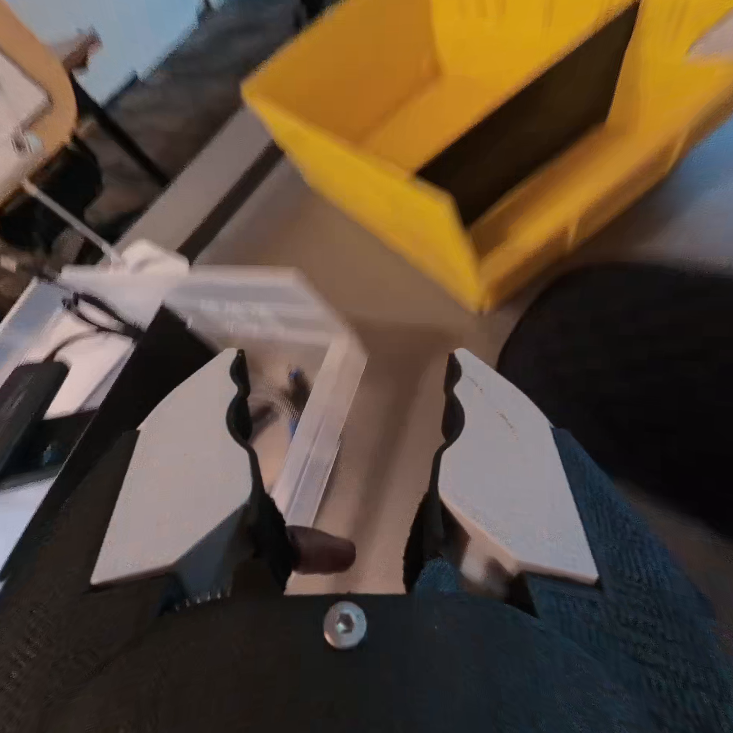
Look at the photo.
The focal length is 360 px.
Quick one: depth of pixel [425, 66]? Use a full sentence.

Pixel [425, 66] lies at roughly 0.391 m from the camera.

Any idea how far pixel [399, 581] is from pixel [688, 416]? Use a full sentence.

The estimated distance from pixel [688, 416] to pixel [399, 581] is 0.160 m.

Need depth of pixel [688, 416] from the camera. Use a full sentence.

The estimated depth of pixel [688, 416] from the camera is 0.170 m.

Of pixel [327, 518] and pixel [573, 119], is the latter farther from the camera? Write 1 for yes and 0 for no.

1

How far does pixel [146, 80] lie from the point of view of this shot? Use a full sentence.

Pixel [146, 80] appears at a camera distance of 3.453 m.

camera to pixel [399, 581] distance pls
Use a full sentence.

Pixel [399, 581] lies at roughly 0.194 m from the camera.

Depth reading at pixel [482, 428]? Use a full sentence.

The photo places pixel [482, 428] at a depth of 0.090 m.

